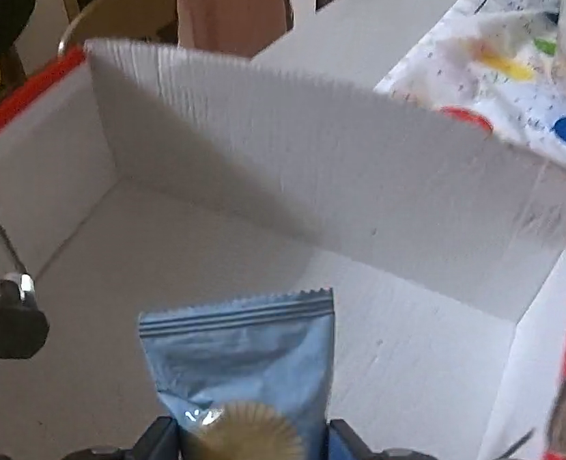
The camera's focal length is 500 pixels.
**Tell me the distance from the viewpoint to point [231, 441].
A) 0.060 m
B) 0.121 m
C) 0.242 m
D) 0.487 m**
B)

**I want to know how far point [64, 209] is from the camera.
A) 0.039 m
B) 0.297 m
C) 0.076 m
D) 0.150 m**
B)

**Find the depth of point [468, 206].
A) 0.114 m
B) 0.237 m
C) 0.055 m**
B)

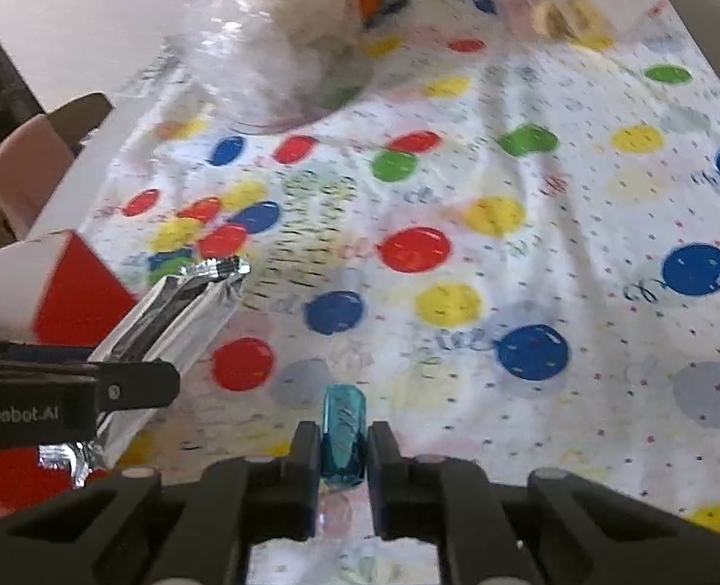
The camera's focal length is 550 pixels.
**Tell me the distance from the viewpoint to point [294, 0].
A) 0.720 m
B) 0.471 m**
B)

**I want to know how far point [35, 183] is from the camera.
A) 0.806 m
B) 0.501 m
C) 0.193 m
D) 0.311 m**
A)

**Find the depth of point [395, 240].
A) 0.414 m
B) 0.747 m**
A)

